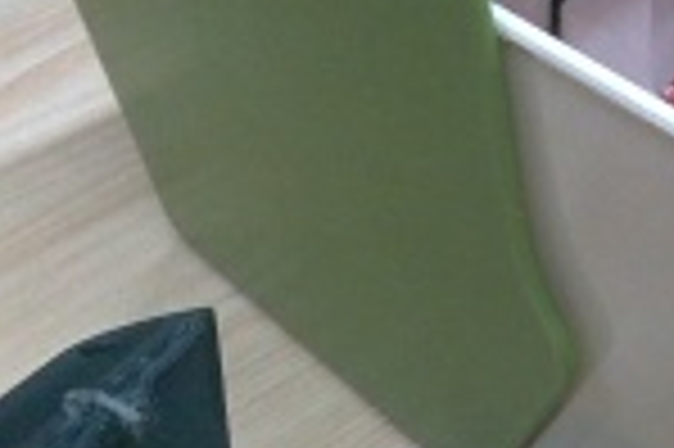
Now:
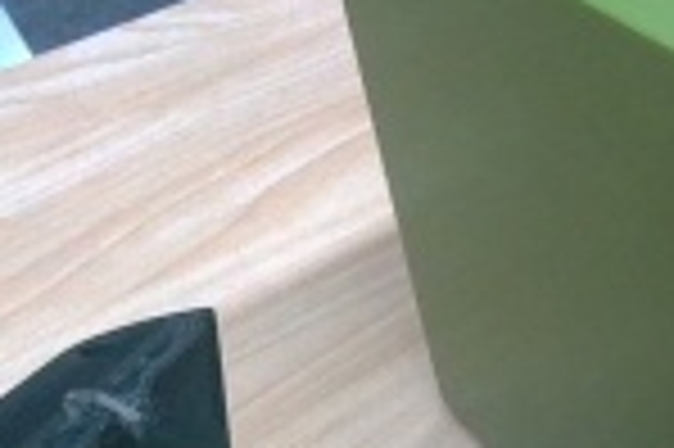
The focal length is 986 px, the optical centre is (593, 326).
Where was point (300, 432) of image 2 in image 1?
[43, 263]
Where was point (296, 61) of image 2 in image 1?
out of view
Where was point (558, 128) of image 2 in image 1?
out of view
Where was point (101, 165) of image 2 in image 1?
out of view
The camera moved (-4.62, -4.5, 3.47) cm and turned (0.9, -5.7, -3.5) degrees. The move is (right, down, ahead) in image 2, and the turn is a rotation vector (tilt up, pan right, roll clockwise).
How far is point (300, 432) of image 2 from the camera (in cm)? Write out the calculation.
Match in image 1: (43, 263)
Lens distortion: small
With the camera's turn undone = (43, 263) rotated by (-0.9, 5.7, 3.5) degrees = (170, 252)
Shift in y = 252 - 432 = -180 px
Pixels from centre = 252 - 326 = -74 px
Depth = (focal length * move down - pixels from centre * move ahead) / shift = (986 * (-4.5) - (-74) * 3.47) / (-180) = (-4437 - (-256.78)) / (-180) = -4180.22 / (-180) = 23.2 cm
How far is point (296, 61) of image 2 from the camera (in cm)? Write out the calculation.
Match in image 1: out of view, so can't triangulate
Depth by eye ≈ 34.1 cm
